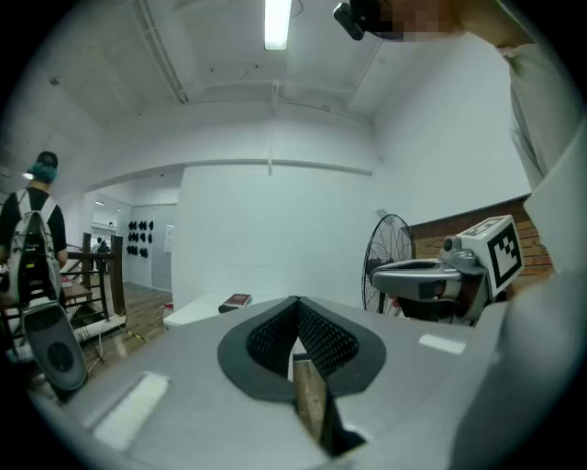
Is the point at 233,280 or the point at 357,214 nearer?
the point at 233,280

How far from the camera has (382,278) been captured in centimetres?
14.3

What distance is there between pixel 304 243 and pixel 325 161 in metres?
0.937

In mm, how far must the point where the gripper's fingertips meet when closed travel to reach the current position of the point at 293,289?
1229

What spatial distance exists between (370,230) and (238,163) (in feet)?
5.281

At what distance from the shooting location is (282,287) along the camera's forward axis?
4.028 ft

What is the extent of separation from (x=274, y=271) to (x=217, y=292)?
582 mm

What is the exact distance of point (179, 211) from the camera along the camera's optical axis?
46.67 inches

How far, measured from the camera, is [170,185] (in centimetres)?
222.6

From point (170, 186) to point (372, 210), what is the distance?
12.087 ft

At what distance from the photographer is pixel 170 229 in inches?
99.60

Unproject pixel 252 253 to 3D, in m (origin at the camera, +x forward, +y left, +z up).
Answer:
(1.238, 0.381, -0.196)

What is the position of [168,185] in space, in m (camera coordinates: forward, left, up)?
(2.228, 2.639, 0.983)

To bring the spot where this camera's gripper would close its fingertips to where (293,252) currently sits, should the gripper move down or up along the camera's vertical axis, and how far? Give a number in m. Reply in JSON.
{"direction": "down", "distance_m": 0.138}

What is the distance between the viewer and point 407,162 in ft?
3.678

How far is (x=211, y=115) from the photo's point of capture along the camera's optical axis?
1.300 meters

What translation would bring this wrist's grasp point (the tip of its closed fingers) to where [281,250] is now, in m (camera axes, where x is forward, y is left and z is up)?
(1.166, 0.128, -0.110)

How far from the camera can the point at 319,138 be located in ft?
4.745

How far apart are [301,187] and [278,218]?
16.08 inches

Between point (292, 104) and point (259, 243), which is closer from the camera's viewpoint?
point (259, 243)

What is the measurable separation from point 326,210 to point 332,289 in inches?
31.54

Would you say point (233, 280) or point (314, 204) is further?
point (314, 204)

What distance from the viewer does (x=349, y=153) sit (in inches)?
58.10

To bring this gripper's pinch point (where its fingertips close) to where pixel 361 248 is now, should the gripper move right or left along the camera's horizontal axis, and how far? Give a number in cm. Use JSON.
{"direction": "right", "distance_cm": 71.9}

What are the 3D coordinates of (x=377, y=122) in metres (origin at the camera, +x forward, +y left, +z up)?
(1.490, -1.198, 1.583)
